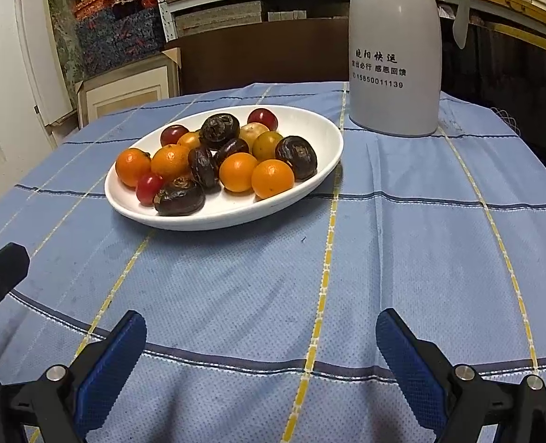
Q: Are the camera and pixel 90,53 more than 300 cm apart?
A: No.
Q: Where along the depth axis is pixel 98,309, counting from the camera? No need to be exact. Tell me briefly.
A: 19 cm, roughly.
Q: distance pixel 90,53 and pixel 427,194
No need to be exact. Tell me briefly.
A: roughly 172 cm
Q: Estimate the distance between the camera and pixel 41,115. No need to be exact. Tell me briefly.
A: Estimated at 103 cm.
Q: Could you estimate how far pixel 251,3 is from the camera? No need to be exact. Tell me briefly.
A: Somewhere near 94 cm.
